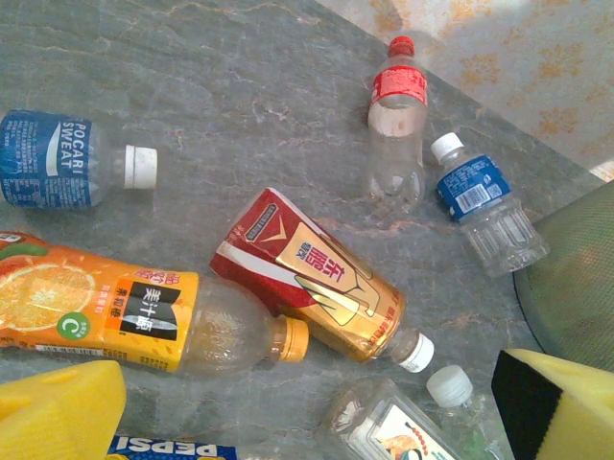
**Question:** Splitting the photo into two halves along a vertical line through the gripper, is the blue-labelled bottle at 474,189 missing from the right or left part? Format: JSON
**Answer:** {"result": "left"}

**Question:** If the image were cropped to keep only x >= width / 2, would the blue-labelled bottle at 474,189 be cut out? Format: JSON
**Answer:** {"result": "no"}

**Question:** Advising a photographer using on-camera flash on two matching objects: which risks being underexposed, the blue-labelled bottle at 474,189 or the orange juice bottle at 69,301? Format: JSON
**Answer:** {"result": "the blue-labelled bottle"}

**Question:** If the screen darkens row by row starting at the top, which of the blue-labelled bottle at 474,189 or the orange juice bottle at 69,301 goes dark first? Format: JSON
**Answer:** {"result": "the blue-labelled bottle"}

**Question:** Does the orange juice bottle at 69,301 come before or after the image centre in a right-to-left scan? Format: JSON
**Answer:** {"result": "after"}

**Question:** If the robot turns its camera a little to the left, does the orange juice bottle at 69,301 move toward the middle of the view? Format: JSON
**Answer:** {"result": "yes"}

